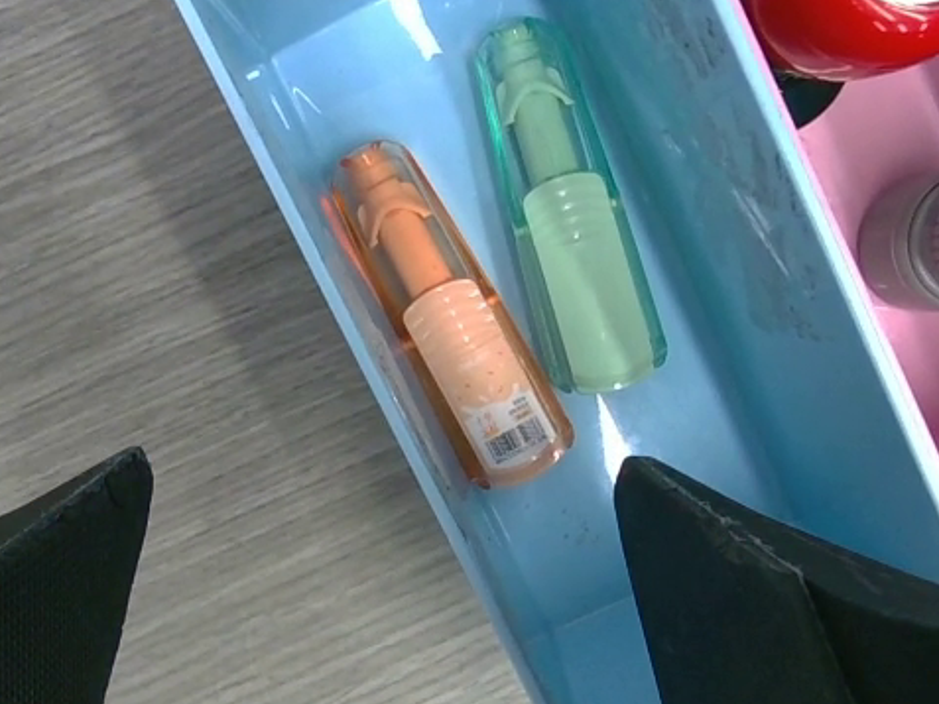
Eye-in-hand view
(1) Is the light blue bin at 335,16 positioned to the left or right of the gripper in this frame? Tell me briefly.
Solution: That's left.
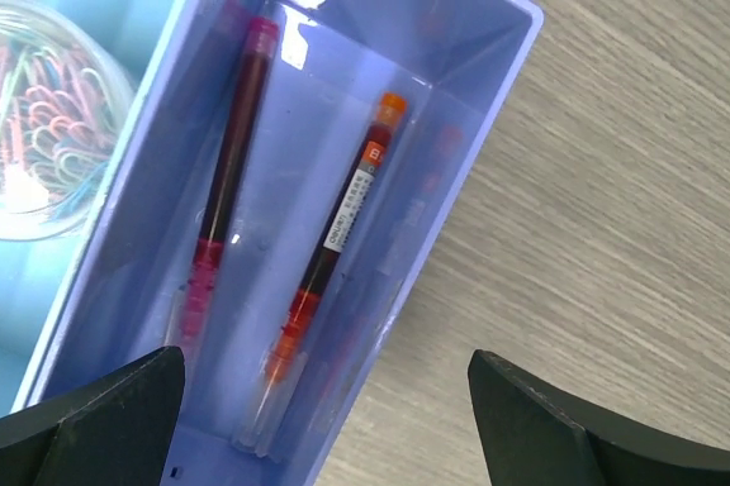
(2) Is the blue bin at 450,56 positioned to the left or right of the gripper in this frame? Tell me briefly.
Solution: That's right.
